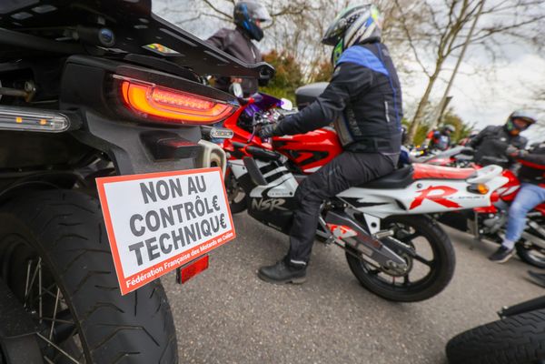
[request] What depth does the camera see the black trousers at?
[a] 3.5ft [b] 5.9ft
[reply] [b] 5.9ft
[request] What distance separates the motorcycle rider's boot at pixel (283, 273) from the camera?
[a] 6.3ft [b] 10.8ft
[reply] [a] 6.3ft
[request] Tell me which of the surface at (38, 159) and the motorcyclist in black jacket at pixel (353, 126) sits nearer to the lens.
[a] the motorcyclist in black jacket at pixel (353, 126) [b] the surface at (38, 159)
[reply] [b] the surface at (38, 159)
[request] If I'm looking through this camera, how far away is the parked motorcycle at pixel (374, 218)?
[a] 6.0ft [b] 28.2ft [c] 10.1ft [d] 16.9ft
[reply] [a] 6.0ft
